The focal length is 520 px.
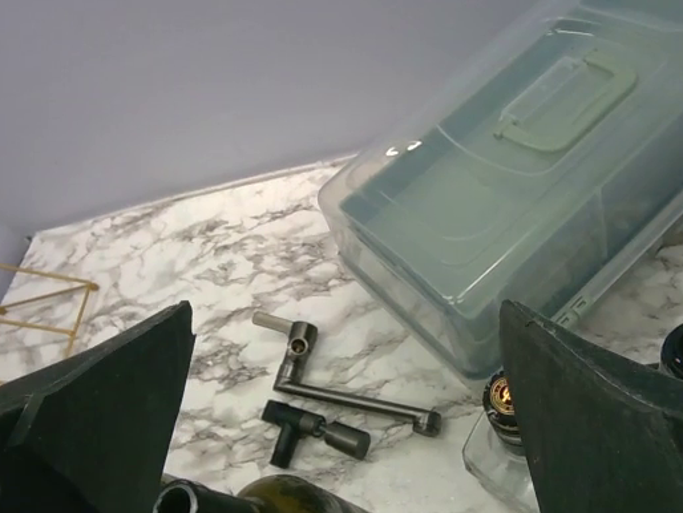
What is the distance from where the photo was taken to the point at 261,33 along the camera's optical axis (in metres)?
0.648

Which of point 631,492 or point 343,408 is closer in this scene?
point 631,492

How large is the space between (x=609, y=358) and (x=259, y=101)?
0.705m

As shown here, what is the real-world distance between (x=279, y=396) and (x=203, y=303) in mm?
200

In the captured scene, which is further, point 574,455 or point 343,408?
point 343,408

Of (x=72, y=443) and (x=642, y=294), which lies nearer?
(x=72, y=443)

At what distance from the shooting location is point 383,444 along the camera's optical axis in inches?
21.06

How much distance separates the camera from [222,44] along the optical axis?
664 millimetres

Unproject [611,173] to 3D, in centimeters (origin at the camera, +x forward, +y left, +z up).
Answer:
(36.8, -19.7, 6.0)

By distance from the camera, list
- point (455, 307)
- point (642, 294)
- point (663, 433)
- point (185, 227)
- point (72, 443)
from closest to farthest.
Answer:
1. point (663, 433)
2. point (72, 443)
3. point (455, 307)
4. point (642, 294)
5. point (185, 227)

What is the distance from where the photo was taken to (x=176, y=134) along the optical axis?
79.8 centimetres

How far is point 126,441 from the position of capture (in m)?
0.110

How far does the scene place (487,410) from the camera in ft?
0.820

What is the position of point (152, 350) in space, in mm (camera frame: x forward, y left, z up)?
(123, 44, -22)

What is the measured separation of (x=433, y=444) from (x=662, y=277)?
29.0 cm

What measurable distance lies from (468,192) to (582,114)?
0.111 meters

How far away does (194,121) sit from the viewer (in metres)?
0.773

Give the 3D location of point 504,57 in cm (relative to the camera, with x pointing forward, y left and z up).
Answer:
(47.1, -15.1, 18.4)

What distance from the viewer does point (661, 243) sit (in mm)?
539

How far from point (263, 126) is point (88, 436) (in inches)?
28.34

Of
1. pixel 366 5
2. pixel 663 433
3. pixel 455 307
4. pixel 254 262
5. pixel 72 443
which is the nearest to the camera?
pixel 663 433

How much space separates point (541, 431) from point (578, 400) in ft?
0.079

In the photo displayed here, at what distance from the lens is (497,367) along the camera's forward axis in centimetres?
41.5
